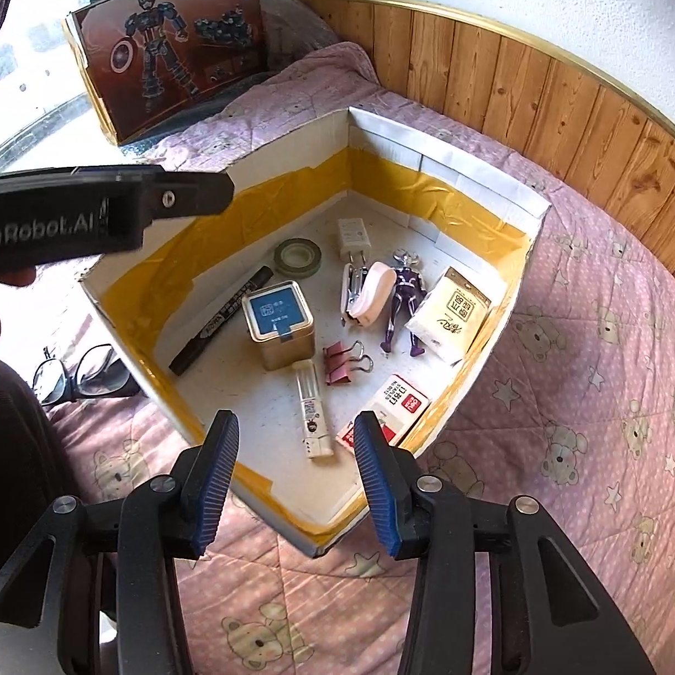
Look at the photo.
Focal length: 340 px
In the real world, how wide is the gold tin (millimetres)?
48 mm
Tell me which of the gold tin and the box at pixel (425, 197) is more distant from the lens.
the box
